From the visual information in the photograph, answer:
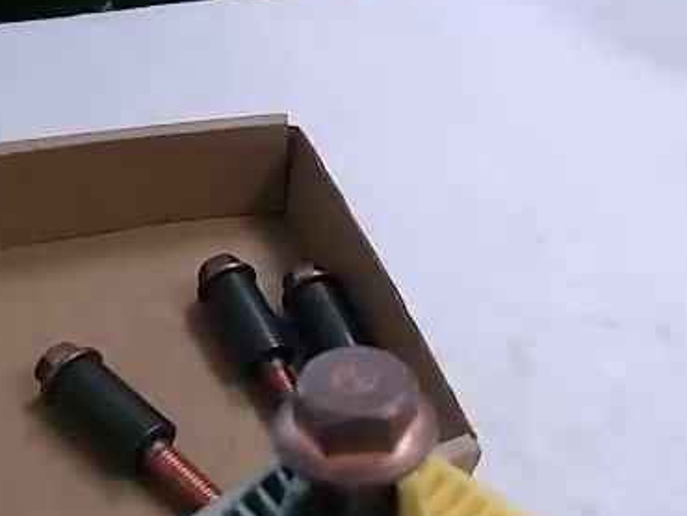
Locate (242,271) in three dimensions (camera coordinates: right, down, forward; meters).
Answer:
(-0.035, 0.005, 0.297)

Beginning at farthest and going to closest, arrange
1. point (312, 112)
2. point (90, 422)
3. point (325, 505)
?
point (312, 112) > point (90, 422) > point (325, 505)

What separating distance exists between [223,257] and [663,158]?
0.21 metres

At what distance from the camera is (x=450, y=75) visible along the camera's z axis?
424mm

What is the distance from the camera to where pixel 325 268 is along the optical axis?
0.31 meters

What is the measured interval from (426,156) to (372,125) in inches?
1.26

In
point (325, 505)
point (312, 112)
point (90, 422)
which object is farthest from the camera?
point (312, 112)

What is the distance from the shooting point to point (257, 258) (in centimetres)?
32.5

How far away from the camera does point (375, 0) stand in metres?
0.47

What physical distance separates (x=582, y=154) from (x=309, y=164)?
0.462 feet

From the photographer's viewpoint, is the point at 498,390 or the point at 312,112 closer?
the point at 498,390

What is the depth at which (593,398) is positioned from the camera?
0.29 metres

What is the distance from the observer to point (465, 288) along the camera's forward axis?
12.83 inches

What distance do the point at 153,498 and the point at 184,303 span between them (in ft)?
0.25

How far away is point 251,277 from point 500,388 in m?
0.10

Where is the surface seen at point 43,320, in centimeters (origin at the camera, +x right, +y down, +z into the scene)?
(-10.4, 2.2, 29.9)

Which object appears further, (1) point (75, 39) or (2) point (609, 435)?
(1) point (75, 39)

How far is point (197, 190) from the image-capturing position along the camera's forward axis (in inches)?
12.71

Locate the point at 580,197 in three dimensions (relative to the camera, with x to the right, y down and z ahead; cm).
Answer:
(10.3, -2.6, 36.3)

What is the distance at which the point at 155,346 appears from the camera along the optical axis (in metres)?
0.29

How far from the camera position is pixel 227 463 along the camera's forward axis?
0.27 metres

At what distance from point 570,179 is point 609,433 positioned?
130 mm

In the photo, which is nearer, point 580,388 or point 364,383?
point 364,383
